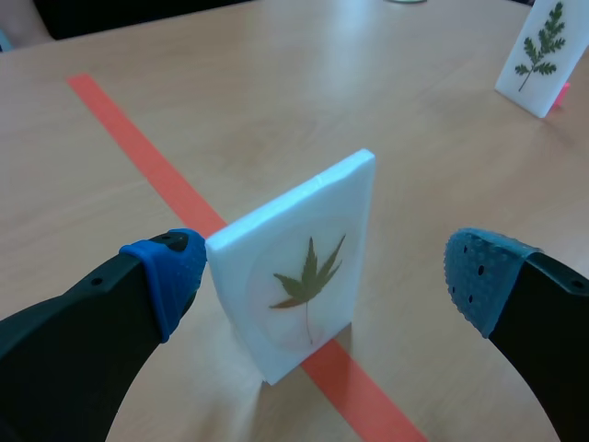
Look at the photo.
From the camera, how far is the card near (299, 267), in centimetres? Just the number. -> 11.0
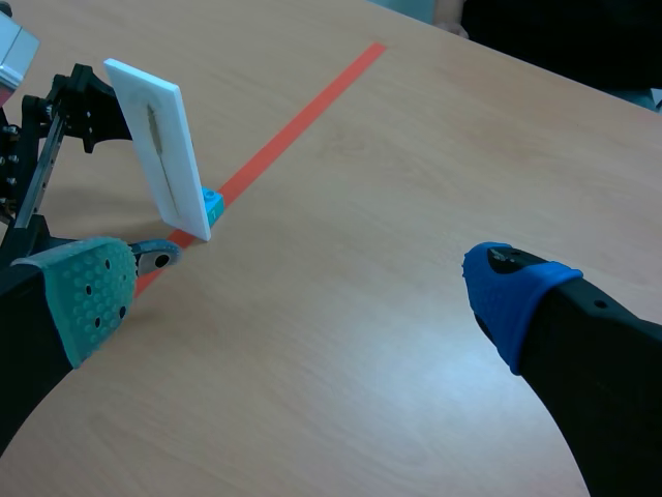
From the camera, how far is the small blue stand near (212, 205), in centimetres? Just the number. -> 34.9
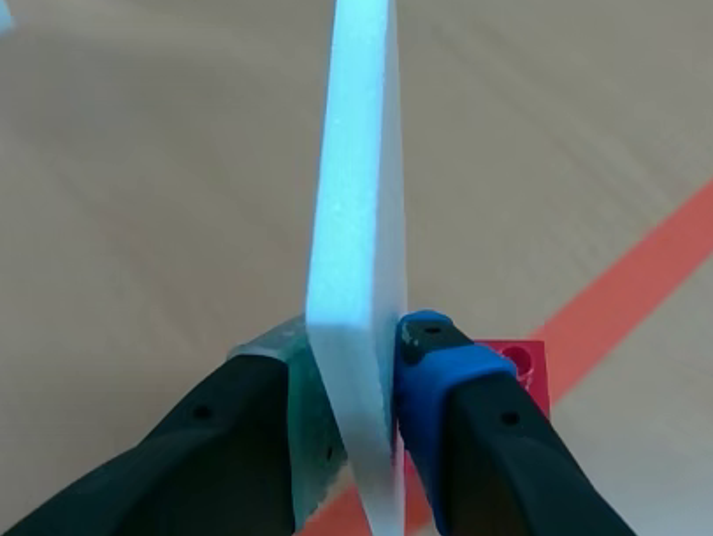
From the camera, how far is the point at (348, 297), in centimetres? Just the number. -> 7.9
